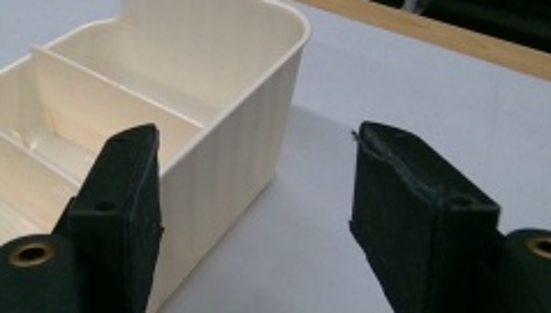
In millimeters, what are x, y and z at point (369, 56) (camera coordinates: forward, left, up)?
(375, -67, 73)

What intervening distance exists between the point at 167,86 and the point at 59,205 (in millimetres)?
113

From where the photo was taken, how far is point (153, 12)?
271 millimetres

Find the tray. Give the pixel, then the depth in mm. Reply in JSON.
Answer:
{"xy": [188, 70], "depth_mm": 281}

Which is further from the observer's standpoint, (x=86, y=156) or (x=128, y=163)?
(x=86, y=156)

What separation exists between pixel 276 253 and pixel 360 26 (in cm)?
22.8

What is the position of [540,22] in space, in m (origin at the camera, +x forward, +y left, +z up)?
(1.816, -0.902, 0.464)

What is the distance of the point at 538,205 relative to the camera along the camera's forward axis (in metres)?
0.29

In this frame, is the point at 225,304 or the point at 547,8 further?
the point at 547,8

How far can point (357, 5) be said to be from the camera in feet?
1.53

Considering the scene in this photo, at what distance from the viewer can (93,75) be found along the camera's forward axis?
0.772 ft

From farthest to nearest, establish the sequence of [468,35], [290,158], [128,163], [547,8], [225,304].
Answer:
[547,8] → [468,35] → [290,158] → [225,304] → [128,163]

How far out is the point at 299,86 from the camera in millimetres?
341

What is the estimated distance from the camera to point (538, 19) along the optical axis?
1.82 meters

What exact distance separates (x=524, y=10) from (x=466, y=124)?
1778 mm

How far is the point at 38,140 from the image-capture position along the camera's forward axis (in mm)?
274

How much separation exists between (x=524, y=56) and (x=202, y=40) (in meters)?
0.29

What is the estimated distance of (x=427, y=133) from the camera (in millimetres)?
322
